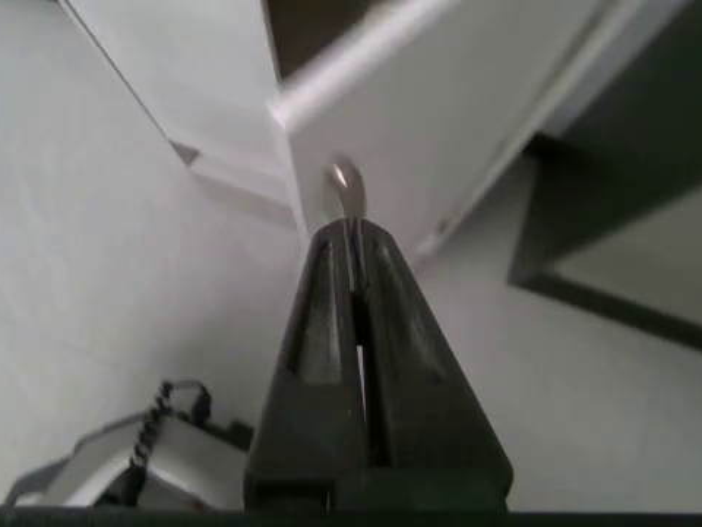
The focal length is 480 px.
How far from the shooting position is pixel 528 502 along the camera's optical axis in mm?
856

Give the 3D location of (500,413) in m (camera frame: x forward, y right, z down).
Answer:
(0.900, 0.271, 0.275)

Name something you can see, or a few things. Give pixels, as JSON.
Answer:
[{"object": "door handle", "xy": [342, 185]}]

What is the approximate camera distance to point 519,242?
96.7 cm

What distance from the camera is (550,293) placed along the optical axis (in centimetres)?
91.7

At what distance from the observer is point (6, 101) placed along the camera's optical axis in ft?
3.38

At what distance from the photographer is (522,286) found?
3.089ft

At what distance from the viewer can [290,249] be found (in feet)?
3.14

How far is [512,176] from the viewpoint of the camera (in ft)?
3.29

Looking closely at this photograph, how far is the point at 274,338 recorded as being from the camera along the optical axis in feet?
3.03
